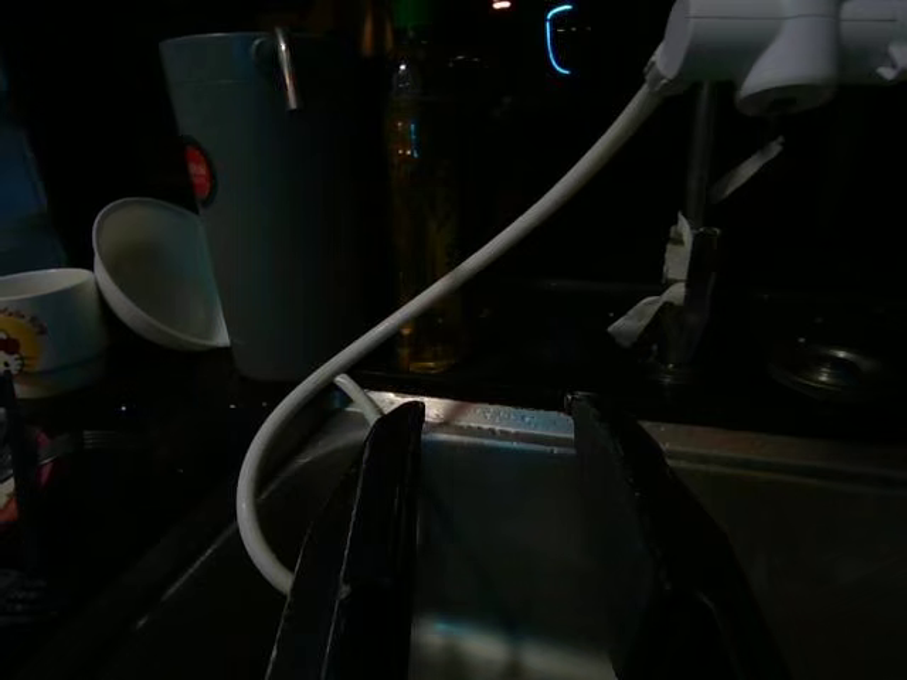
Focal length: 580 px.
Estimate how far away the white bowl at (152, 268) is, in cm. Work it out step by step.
Actual size ≈ 13.0 cm
Endpoints: (136, 198), (171, 347)
Apparent size = sqrt((171 - 136)^2 + (347 - 198)^2) = 153 px
Distance = focal length * actual size / apparent size = 580 * 13.0 / 153 = 49.3 cm
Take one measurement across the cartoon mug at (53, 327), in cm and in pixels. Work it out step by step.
Actual size ≈ 9.8 cm
Endpoints: (53, 269), (53, 393)
Apparent size = 393 - 269 = 124 px
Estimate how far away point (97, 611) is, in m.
0.26
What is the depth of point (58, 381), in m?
0.42
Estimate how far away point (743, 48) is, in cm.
22.8
